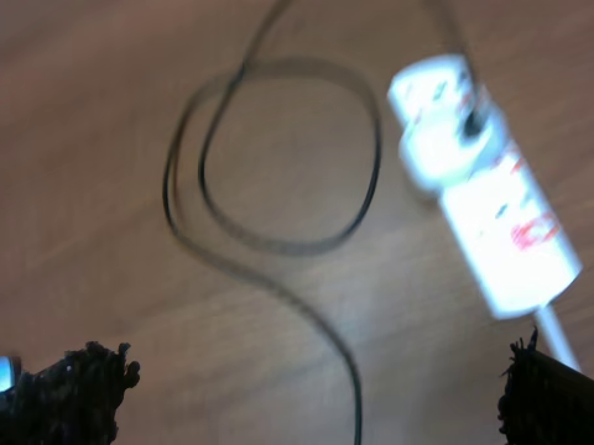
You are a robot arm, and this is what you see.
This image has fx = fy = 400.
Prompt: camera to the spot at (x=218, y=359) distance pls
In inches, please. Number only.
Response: 13.5

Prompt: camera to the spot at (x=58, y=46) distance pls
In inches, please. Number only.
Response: 18.3

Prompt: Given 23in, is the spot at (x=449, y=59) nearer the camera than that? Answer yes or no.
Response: Yes.

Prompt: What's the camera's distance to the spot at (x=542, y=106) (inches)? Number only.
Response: 12.2

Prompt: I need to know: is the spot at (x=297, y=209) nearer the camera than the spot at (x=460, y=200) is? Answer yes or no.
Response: No.

